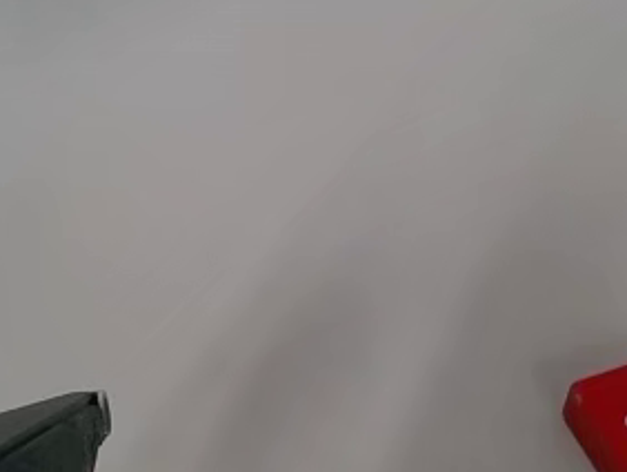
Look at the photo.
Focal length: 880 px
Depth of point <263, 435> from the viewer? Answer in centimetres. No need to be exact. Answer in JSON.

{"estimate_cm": 18}

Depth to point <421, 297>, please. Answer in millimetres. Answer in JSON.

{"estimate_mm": 205}

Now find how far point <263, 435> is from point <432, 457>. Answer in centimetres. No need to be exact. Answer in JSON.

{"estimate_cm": 3}

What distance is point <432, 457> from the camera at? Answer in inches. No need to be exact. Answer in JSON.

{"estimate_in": 7}

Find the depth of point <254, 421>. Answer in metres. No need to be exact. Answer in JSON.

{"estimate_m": 0.18}

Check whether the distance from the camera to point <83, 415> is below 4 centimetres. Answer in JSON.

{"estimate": false}

